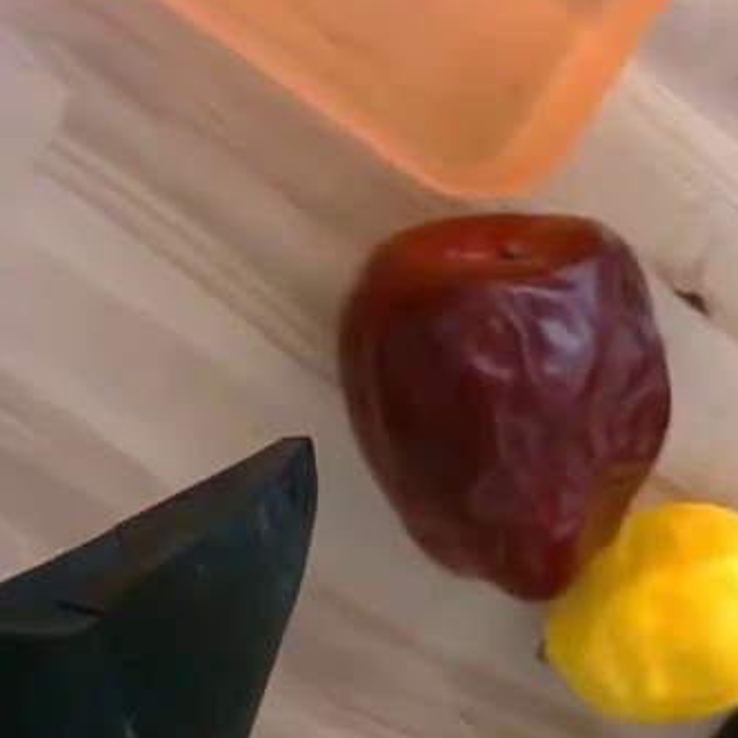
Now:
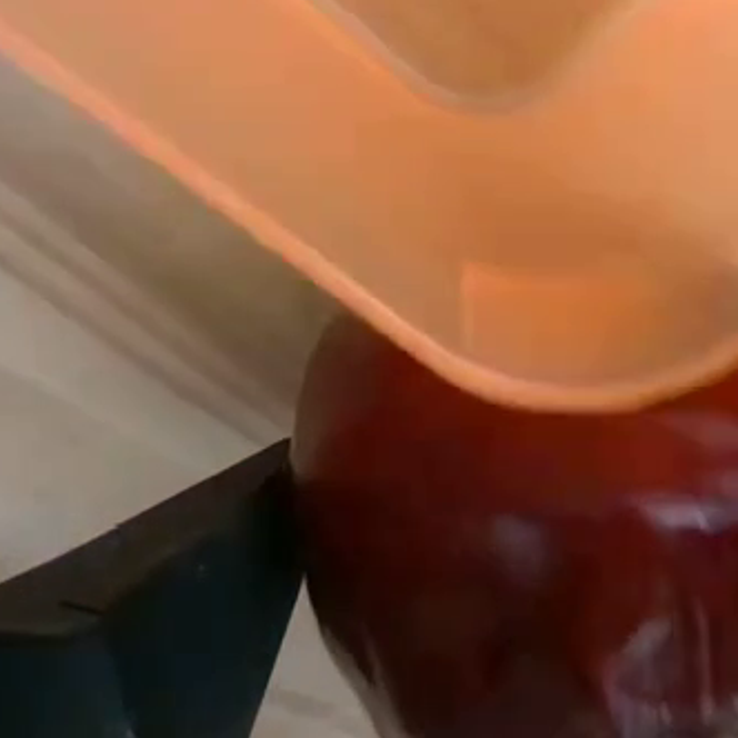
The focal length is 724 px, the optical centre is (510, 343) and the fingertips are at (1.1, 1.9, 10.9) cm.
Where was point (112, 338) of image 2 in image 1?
[254, 319]
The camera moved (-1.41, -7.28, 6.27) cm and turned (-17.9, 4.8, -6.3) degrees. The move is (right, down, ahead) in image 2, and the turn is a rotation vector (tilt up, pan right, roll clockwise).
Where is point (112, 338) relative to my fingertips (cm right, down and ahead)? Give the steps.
Same point in image 1: (254, 319)
Lens distortion: small
Without the rotation = (254, 319) rotated by (17.9, -4.8, 6.3) degrees = (180, 42)
Disparity in y = 42 - 338 = -296 px
Pixels from centre = 42 - 343 = -301 px
Depth = (focal length * move down - pixels from centre * move ahead) / disparity = (724 * (-7.28) - (-301) * 6.27) / (-296) = (-5270.72 - (-1887.27)) / (-296) = -3383.45 / (-296) = 11.4 cm
Right of the camera = (x - centre x) * depth / focal length = (112 - 510) * 11.4 / 724 = -6.3 cm
Down from the camera = (y - centre y) * depth / focal length = (338 - 343) * 11.4 / 724 = -0.1 cm
Offset = (right, down, depth) - fingertips = (-6.3, -0.1, 11.4) - (1.1, 1.9, 10.9) = (-7.4, -2.0, 0.5) cm
Between the fingers? no
